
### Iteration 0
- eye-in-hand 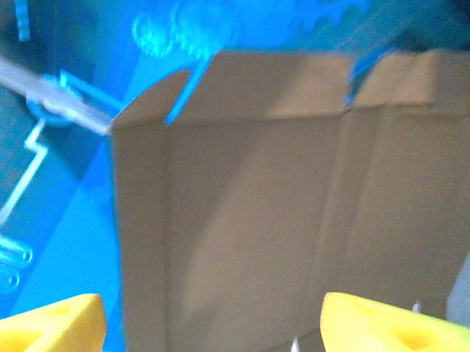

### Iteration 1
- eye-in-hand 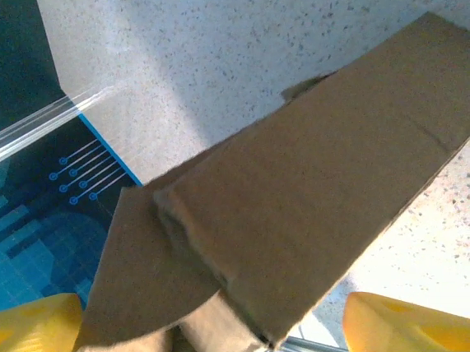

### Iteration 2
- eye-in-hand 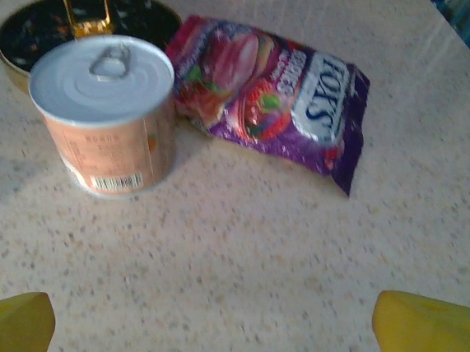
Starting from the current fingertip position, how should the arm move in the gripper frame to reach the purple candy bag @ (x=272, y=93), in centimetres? right: 4.1 centimeters, up: 3.5 centimeters, forward: 15.3 centimeters
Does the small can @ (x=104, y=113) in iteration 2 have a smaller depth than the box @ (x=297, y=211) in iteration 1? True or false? false
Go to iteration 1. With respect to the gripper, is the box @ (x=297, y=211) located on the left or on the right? right
